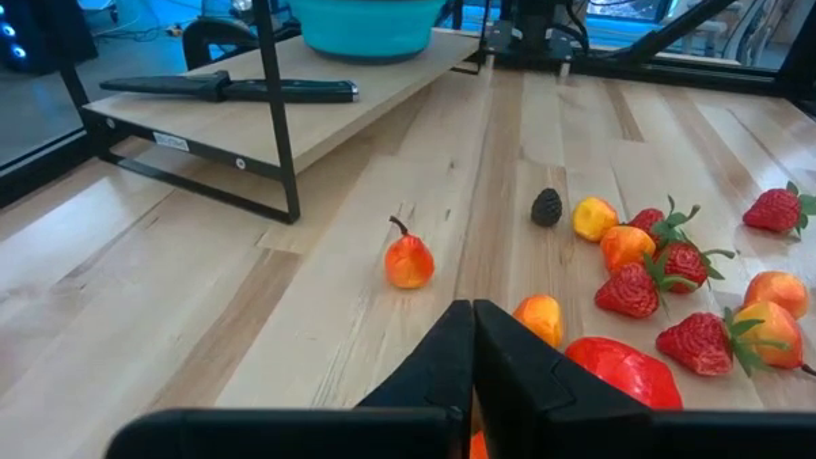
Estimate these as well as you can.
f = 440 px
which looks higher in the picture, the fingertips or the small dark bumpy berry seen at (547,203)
The small dark bumpy berry seen at (547,203) is higher in the picture.
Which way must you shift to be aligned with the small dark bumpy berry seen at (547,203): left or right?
right
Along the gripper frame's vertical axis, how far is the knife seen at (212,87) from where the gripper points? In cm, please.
Move 5.2 centimeters up.
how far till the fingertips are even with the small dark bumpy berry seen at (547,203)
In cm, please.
22.0 centimeters along the approach axis.
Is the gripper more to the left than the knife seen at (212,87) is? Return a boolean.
False
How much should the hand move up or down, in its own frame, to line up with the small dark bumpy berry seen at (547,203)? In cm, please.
Shift 2.9 centimeters down.
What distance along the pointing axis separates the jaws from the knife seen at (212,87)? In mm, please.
About 283 millimeters, forward only.
